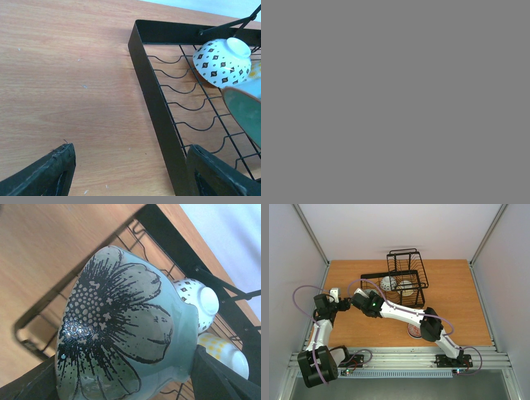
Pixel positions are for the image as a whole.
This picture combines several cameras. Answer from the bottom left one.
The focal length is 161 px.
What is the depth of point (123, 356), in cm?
7.4
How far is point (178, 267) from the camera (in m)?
0.341
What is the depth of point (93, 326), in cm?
7.8
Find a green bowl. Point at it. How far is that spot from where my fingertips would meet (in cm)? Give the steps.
Where the fingertips would meet: pixel (130, 357), depth: about 9.5 cm
Green bowl: pixel (123, 326), depth: about 7.7 cm
Forward = object depth - fingertip depth = 7.7 - 9.5 = -1.8 cm
Right of the fingertips: about -0.4 cm
Down from the fingertips: about -2.1 cm
Total distance = sqrt(forward^2 + right^2 + down^2) = sqrt((-1.8)^2 + (-0.4)^2 + (-2.1)^2) = 2.8 cm
